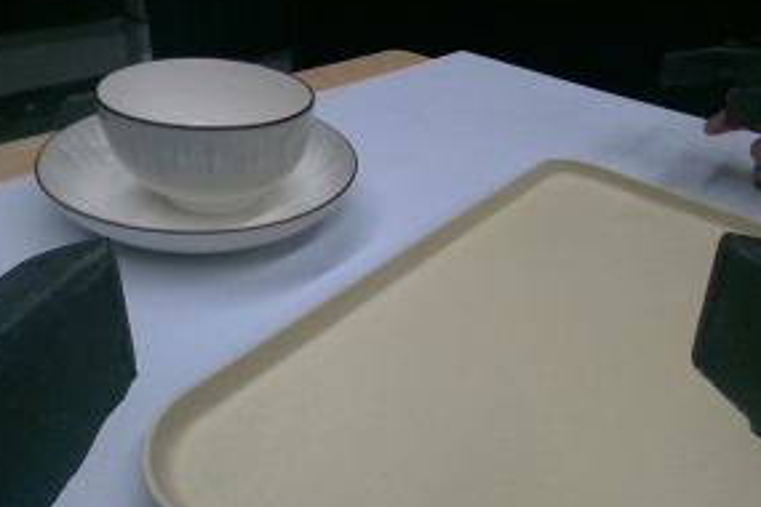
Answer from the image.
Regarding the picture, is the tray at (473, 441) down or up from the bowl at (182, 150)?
down
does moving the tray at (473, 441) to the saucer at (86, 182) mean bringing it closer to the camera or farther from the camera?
farther
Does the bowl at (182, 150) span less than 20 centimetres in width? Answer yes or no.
yes
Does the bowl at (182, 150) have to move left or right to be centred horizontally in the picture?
right
